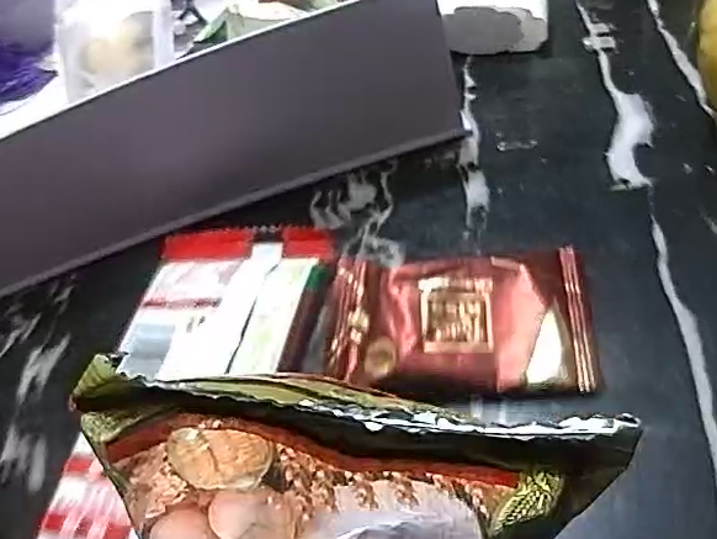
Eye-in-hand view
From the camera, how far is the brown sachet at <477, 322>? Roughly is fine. 18 cm
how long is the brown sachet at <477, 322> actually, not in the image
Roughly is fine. 7 cm
